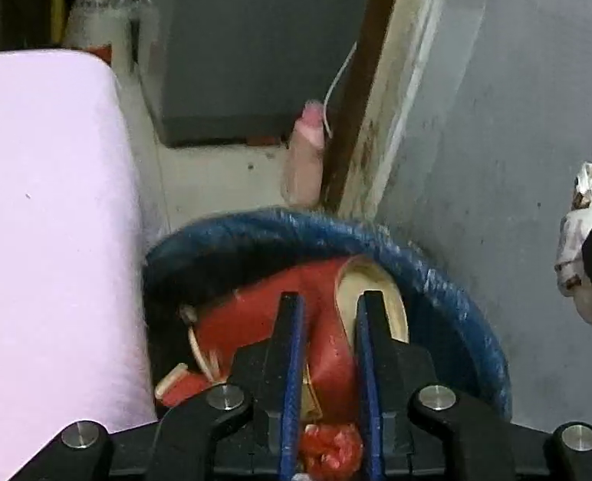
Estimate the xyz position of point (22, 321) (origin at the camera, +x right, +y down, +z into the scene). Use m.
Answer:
(-0.086, 0.028, 0.129)

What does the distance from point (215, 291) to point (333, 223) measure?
109 mm

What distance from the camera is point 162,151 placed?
110.9 centimetres

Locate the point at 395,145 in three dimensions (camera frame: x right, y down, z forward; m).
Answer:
(0.182, -0.173, 0.836)

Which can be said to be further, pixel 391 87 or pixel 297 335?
pixel 391 87

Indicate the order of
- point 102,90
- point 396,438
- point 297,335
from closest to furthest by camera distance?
point 396,438 → point 297,335 → point 102,90

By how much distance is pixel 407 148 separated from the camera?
84.4 cm

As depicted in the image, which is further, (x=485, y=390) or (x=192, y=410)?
(x=485, y=390)

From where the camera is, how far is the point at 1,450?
0.097 m

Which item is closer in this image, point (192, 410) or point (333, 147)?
point (192, 410)

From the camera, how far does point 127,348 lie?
0.134m

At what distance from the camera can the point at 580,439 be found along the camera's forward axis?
0.204ft

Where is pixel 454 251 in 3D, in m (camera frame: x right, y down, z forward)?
(0.293, 0.024, 0.843)

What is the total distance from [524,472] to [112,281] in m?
0.133

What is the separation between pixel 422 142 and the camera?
2.758ft

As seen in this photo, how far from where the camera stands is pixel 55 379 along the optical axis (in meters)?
0.118

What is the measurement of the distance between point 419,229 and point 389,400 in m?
0.897

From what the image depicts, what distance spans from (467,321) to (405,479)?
0.284 metres

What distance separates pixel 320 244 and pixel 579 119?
439mm

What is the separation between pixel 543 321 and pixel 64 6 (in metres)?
1.528

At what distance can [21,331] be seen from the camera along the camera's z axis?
126 mm

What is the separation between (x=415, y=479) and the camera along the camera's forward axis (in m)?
0.064

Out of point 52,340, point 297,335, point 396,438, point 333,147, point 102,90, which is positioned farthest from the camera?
point 333,147
